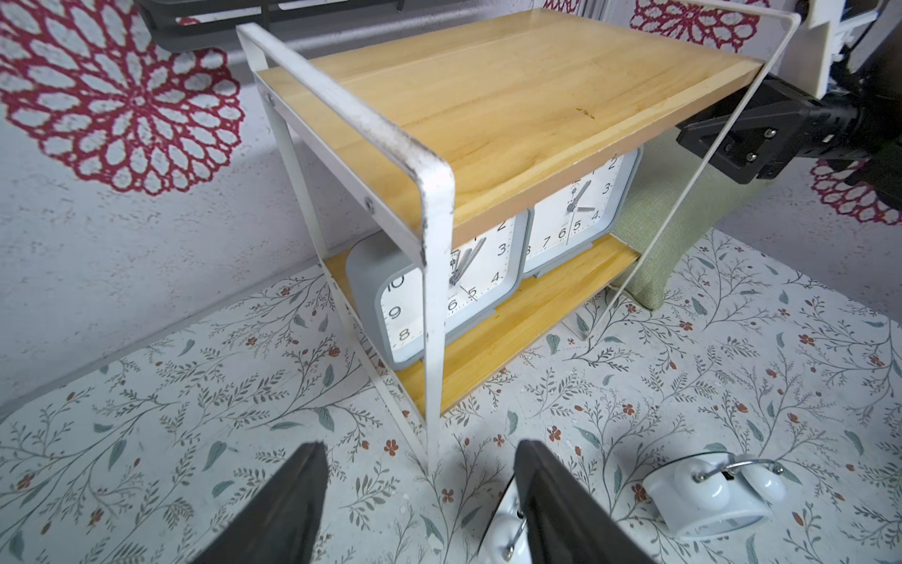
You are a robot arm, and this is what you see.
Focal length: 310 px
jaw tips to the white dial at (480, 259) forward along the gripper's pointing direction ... 16.9 centimetres.
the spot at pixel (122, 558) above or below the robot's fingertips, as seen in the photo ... Below.
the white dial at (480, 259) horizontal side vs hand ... Right.
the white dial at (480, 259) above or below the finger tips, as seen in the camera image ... Above.
